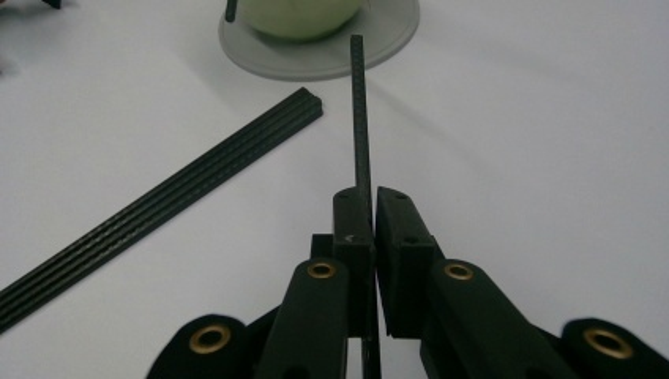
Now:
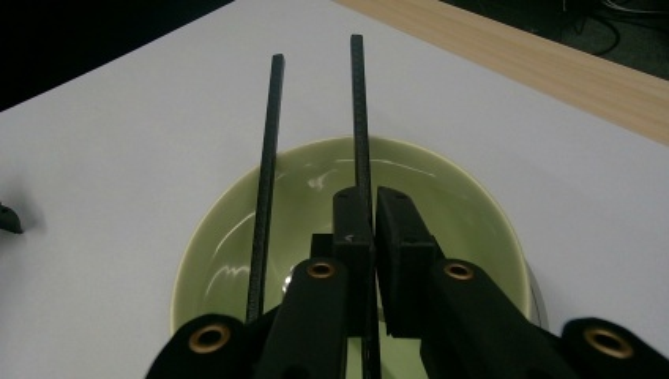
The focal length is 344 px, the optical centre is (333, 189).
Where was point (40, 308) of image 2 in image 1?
[86, 38]
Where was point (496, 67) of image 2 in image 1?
out of view
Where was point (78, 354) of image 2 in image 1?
[119, 53]
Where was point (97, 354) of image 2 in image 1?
[132, 51]
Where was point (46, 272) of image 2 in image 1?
[86, 24]
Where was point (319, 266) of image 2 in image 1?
on the gripper
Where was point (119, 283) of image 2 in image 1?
[142, 24]
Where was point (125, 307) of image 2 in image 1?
[149, 32]
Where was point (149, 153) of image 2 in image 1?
out of view
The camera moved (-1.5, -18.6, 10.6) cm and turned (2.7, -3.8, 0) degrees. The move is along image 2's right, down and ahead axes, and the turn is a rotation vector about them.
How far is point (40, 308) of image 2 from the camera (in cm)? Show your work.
Same point in image 1: (86, 38)
Lens distortion: small
Corrected for the turn = (86, 38) rotated by (-2.7, 3.8, 0) degrees = (123, 63)
Disparity in y = 63 - 308 = -245 px
Pixels from centre = 63 - 189 = -126 px
Depth = (focal length * move down - pixels from centre * move ahead) / disparity = (344 * (-18.6) - (-126) * 10.6) / (-245) = (-6398.4 - (-1335.6)) / (-245) = -5062.8 / (-245) = 20.7 cm
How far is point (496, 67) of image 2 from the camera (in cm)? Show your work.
Same point in image 1: out of view, so can't triangulate
Depth ~ 31.1 cm
